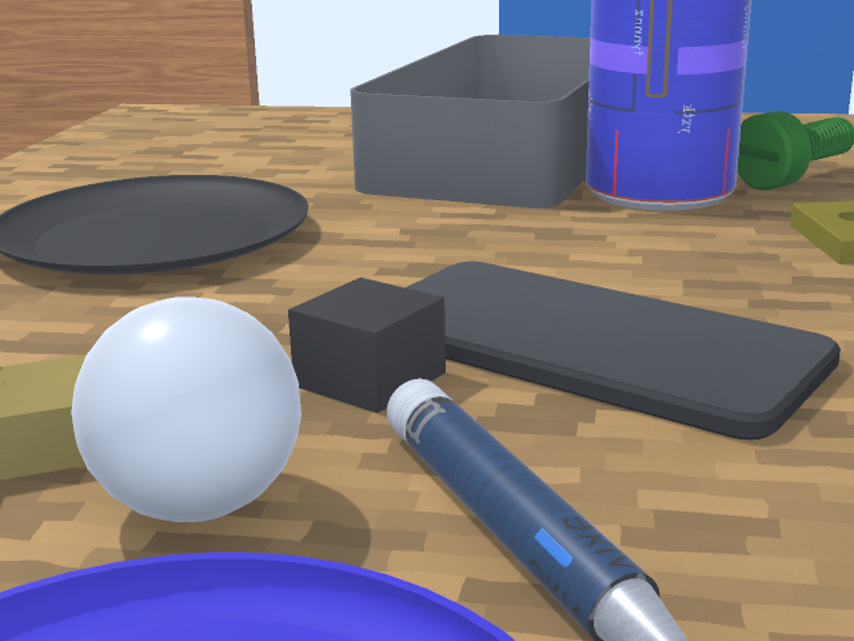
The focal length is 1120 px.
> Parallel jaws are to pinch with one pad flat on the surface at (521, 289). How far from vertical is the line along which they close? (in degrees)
~0 deg
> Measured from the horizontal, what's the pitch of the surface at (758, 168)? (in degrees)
~90 deg
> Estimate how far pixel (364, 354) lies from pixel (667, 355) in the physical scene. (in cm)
~9.8 centimetres
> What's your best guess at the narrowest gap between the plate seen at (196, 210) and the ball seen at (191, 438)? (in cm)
~14.4 centimetres
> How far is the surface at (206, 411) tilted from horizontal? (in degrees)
~65 deg
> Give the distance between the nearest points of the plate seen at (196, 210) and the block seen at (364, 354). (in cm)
~9.7 centimetres
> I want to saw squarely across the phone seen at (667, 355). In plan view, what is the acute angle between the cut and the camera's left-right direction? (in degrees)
~53 deg
